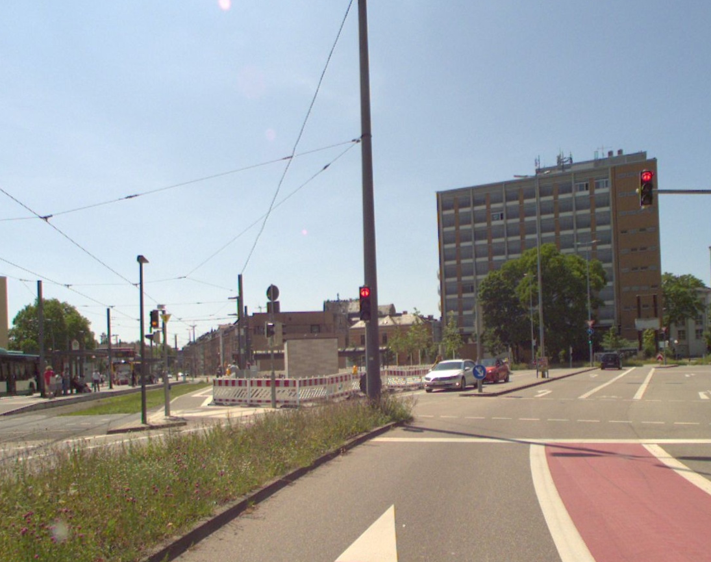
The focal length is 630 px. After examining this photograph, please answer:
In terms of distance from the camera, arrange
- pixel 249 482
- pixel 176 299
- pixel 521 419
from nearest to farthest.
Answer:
pixel 249 482 → pixel 521 419 → pixel 176 299

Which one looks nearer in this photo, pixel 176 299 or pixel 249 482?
pixel 249 482

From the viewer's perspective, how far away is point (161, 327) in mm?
20742

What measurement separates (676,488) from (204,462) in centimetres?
555

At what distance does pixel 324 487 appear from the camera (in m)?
7.40

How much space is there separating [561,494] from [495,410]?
36.2 feet

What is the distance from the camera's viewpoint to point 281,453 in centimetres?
859

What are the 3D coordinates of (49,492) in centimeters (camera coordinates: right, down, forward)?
(-272, 184, 535)

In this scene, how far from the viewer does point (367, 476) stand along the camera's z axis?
8.09 meters

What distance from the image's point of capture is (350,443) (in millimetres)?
10802

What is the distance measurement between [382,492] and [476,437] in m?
5.33

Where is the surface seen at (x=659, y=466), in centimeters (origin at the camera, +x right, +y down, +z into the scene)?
(422, 255, 858)

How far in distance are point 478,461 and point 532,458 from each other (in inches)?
38.9

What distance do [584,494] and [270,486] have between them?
3.60m

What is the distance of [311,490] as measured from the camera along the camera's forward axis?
23.7 ft

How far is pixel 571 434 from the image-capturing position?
12.2 meters

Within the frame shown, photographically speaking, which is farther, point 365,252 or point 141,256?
point 141,256

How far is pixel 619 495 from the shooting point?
22.3 feet

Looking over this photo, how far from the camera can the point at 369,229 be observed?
51.1ft

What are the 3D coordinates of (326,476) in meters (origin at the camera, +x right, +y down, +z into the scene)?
(-0.39, 2.58, 8.17)

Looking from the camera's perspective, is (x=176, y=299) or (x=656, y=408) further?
(x=176, y=299)

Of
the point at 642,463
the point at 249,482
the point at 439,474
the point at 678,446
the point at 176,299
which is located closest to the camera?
the point at 249,482

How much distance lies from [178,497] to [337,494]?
2.07 meters
